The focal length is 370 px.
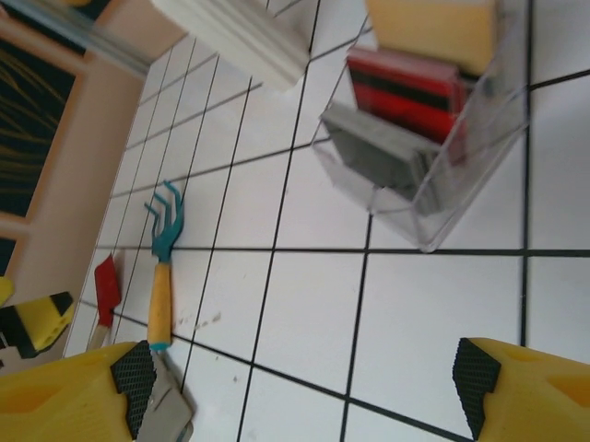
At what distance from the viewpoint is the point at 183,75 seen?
61.7 cm

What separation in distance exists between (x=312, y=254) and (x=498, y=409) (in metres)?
0.22

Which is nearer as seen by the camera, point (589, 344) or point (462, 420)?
point (589, 344)

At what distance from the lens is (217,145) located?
0.46 metres

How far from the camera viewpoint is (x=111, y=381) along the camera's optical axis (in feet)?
0.25

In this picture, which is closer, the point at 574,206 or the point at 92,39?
the point at 574,206

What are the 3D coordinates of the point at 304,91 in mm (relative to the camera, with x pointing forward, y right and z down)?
(366, 10, -134)

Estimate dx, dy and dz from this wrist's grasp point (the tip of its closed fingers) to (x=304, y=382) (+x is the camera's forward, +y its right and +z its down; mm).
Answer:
(173, 5, 81)

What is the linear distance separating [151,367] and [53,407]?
0.109ft

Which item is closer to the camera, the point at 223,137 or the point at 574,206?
the point at 574,206

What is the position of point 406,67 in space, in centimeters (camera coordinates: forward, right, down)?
(19.7, 6.1, -8.5)

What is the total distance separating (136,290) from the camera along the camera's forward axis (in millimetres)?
506

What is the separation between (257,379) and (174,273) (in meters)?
0.20

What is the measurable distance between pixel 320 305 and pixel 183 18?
0.867ft

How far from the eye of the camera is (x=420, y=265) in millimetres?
230

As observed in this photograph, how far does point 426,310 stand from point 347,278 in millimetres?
64

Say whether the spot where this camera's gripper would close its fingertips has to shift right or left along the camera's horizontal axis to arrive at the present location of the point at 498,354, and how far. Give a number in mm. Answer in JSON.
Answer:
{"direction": "right", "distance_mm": 41}

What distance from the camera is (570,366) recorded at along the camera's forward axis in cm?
7.2

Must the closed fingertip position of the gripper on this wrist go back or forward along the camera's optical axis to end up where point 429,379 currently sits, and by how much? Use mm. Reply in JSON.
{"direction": "forward", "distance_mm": 114}

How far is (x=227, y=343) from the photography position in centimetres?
34.0

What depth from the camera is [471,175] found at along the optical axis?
0.701 feet

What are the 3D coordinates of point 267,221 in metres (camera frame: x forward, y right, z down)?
(0.349, -0.026, -0.003)

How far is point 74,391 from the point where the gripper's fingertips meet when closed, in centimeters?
5.0

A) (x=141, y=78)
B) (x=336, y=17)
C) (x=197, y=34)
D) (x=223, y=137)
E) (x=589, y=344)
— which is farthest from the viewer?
(x=141, y=78)

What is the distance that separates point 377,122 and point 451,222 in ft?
0.25

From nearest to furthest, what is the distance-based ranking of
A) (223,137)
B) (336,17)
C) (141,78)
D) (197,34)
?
(197,34), (336,17), (223,137), (141,78)

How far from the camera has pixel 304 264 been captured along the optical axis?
299mm
